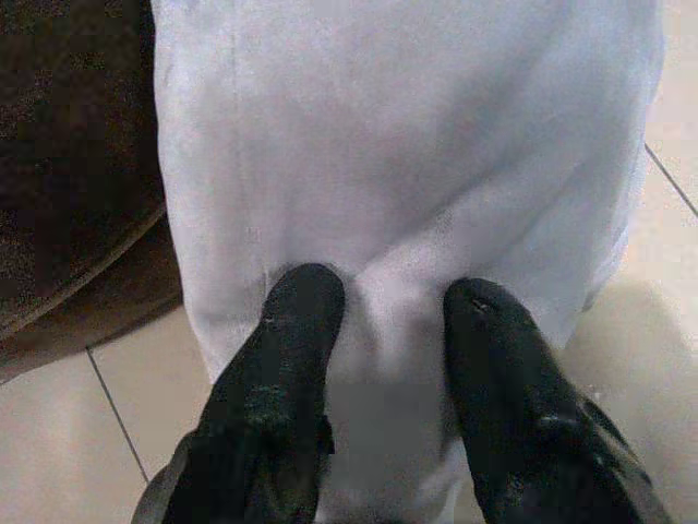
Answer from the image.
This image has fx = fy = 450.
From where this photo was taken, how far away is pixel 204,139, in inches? 3.4
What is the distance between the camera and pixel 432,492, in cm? 10.8
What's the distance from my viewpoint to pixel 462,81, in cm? 7.7
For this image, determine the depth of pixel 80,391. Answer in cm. 45.9
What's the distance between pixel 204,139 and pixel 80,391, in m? 0.478
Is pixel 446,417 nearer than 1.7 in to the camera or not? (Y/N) N
